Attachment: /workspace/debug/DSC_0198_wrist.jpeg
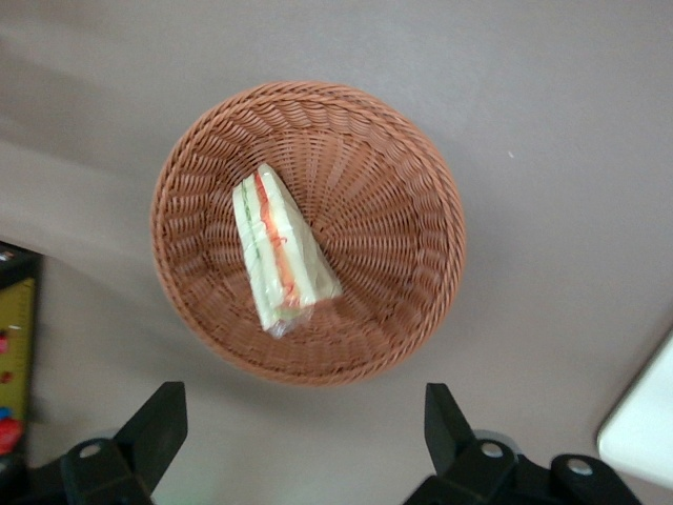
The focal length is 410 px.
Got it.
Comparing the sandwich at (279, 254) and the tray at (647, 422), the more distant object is the tray.
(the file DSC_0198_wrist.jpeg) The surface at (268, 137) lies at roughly 390 mm from the camera.
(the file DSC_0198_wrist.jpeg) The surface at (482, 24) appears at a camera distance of 356 mm.
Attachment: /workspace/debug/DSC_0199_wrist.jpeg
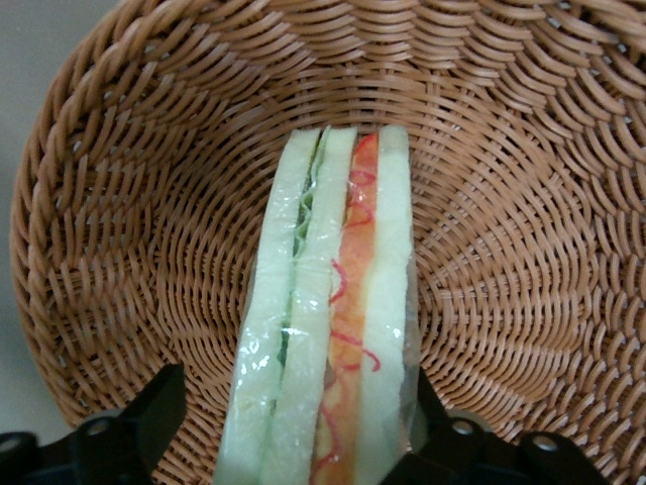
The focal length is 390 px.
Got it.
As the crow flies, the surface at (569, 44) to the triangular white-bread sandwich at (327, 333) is 119 mm.
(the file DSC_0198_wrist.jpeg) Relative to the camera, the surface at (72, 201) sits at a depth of 436 mm.
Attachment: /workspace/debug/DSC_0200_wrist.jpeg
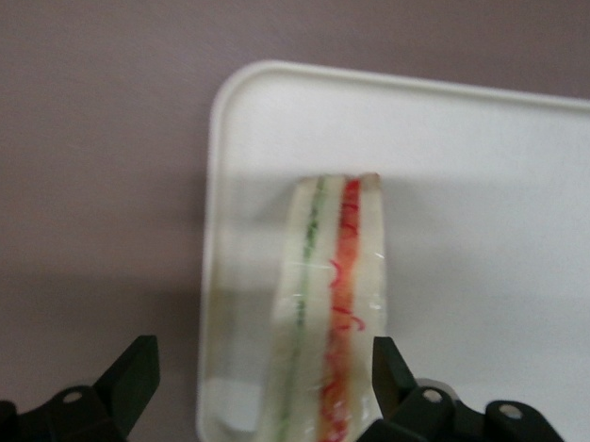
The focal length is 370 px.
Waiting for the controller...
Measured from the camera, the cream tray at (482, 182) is 220 mm away.
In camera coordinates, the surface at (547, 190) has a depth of 222 mm.
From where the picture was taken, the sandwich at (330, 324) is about 165 mm away.
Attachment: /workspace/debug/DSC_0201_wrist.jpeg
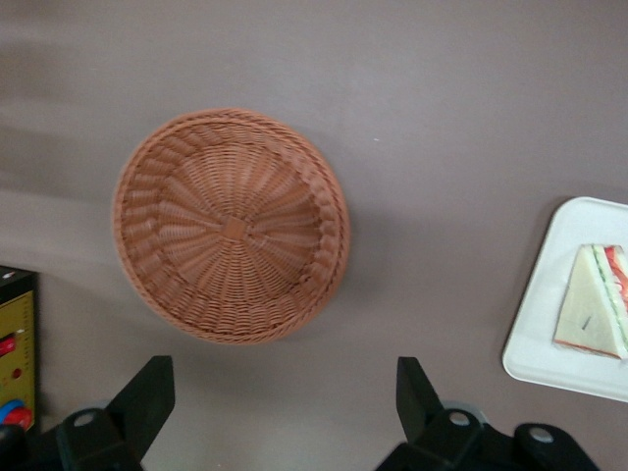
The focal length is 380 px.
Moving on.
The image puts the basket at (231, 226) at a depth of 503 mm.
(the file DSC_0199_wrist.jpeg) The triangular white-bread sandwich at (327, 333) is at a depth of 118 mm.
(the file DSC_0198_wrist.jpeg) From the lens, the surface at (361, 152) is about 388 mm away.
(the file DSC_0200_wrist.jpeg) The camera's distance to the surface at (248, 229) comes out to 226 mm.
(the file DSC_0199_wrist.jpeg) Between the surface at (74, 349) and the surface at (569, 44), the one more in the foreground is the surface at (569, 44).
